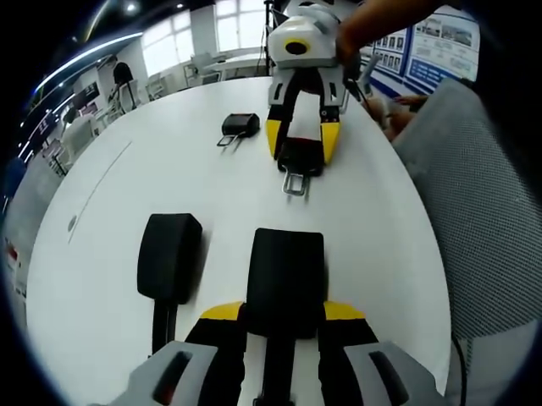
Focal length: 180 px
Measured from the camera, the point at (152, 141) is 0.282 metres away.
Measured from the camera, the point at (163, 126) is 0.320 metres away.
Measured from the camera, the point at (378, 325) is 0.105 metres away.
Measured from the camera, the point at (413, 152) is 0.207 metres away.
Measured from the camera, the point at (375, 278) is 0.127 metres away.
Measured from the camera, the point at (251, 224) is 0.161 metres away.
